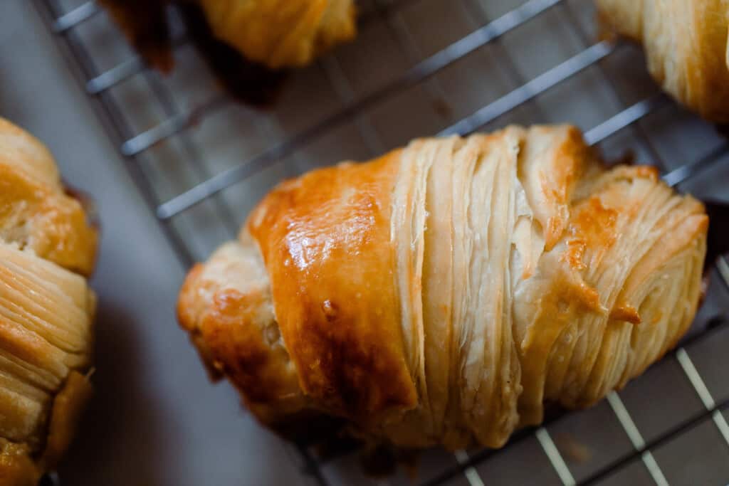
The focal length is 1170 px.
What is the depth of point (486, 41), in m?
0.319
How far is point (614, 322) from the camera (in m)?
0.269
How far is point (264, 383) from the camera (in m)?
0.277
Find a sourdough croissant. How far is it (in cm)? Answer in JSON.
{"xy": [451, 286], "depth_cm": 26.2}
